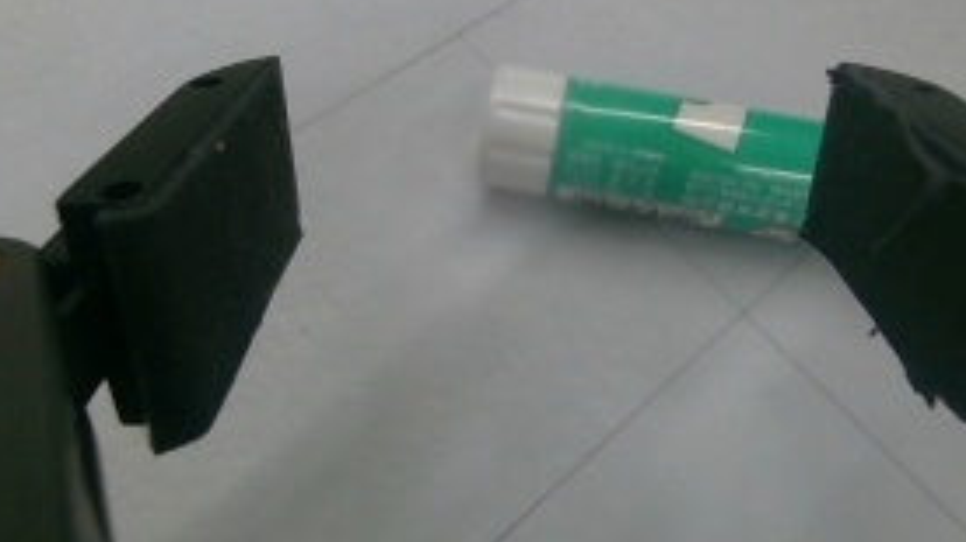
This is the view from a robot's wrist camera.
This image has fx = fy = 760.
> the white cap how wide
(Unit: cm)
1.3 centimeters
> In the real world, how long is the white cap?
a) 2.3 centimeters
b) 1.2 centimeters
a
> What's the distance to the white cap from the camera position?
a) 32.0 centimeters
b) 15.1 centimeters
b
